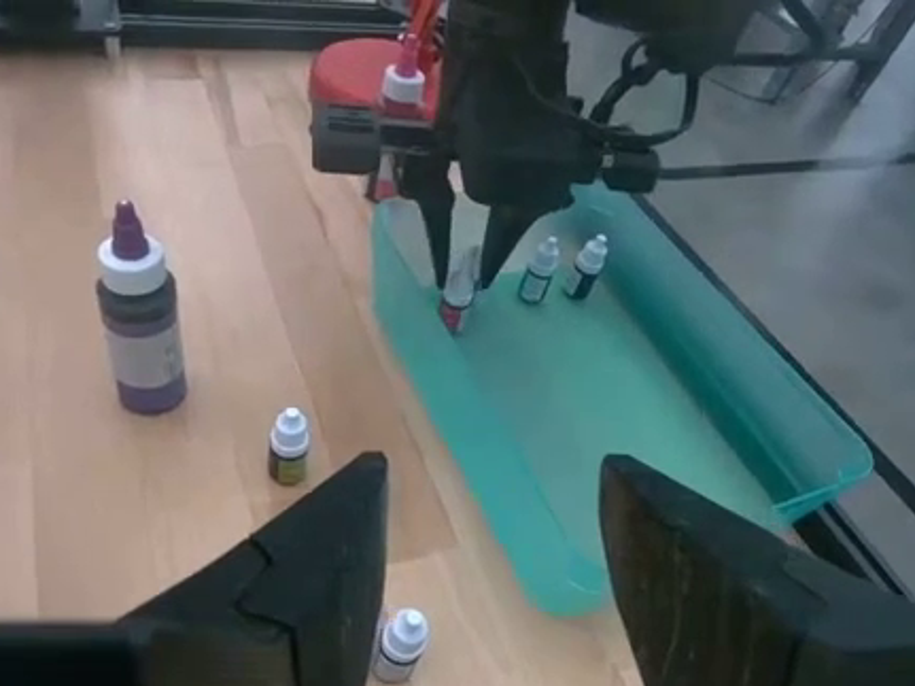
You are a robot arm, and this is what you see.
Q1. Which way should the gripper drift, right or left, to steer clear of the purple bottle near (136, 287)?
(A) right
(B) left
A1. (A)

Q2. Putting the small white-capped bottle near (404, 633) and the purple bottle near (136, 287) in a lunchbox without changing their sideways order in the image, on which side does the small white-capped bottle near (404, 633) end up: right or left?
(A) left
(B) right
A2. (B)

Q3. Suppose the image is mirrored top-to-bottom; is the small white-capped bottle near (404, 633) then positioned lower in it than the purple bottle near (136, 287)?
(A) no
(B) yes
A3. (A)

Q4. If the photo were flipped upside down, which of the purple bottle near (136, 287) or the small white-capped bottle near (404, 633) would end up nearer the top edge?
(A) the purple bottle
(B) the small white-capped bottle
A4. (B)

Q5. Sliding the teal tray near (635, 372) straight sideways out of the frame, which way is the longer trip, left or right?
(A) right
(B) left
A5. (B)

